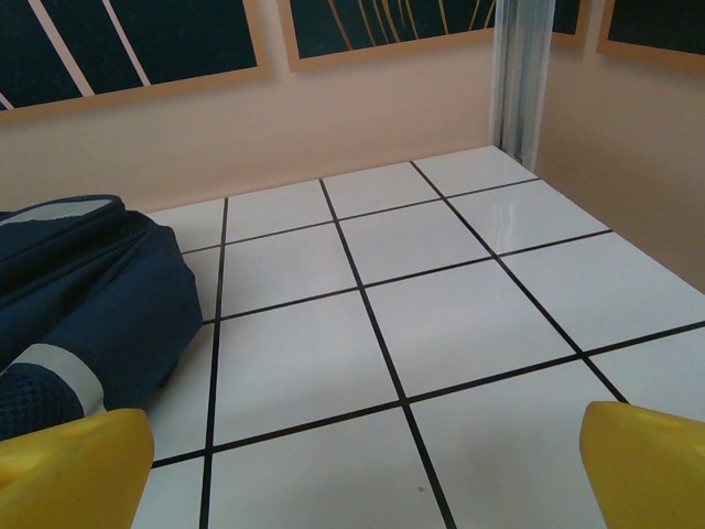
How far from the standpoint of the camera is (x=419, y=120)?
1.611 ft

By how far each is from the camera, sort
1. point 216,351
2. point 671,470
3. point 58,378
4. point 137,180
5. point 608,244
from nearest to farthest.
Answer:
point 671,470, point 58,378, point 216,351, point 608,244, point 137,180

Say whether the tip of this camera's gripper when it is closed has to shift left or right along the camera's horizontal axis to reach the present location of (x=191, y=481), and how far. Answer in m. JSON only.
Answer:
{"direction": "left", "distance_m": 0.077}

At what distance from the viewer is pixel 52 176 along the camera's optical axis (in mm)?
441

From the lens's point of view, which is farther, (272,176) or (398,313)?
(272,176)

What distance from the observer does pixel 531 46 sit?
17.38 inches

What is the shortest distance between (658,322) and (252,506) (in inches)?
9.28

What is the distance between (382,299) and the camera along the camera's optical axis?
0.953 ft

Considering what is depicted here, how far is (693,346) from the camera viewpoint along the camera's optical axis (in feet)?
0.748

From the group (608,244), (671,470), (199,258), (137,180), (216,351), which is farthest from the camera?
(137,180)

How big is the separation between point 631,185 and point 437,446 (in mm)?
294

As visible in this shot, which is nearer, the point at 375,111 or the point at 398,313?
the point at 398,313

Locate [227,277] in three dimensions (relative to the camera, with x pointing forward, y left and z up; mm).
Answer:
(334, 96, -6)

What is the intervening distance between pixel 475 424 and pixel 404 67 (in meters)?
0.382

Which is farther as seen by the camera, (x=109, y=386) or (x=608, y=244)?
(x=608, y=244)

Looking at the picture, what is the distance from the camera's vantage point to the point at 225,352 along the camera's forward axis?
0.267m

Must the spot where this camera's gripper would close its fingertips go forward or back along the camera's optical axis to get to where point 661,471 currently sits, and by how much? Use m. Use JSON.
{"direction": "back", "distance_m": 0.024}

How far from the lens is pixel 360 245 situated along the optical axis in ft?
1.139

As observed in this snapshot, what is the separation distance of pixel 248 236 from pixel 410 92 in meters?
0.243

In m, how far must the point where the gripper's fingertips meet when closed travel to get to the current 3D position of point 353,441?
0.124

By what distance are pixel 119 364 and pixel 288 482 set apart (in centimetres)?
9.5

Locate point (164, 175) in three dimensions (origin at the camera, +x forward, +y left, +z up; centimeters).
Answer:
(46.3, 20.1, 10.0)

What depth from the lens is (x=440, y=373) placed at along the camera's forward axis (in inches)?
9.24

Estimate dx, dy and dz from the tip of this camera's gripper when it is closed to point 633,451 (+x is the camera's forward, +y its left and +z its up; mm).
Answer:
(-18, -47, 2)

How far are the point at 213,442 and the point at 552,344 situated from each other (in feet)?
0.617

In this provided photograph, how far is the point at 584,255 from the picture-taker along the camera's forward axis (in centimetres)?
30.3

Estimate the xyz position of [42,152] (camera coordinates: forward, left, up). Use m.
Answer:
(0.428, 0.308, 0.116)
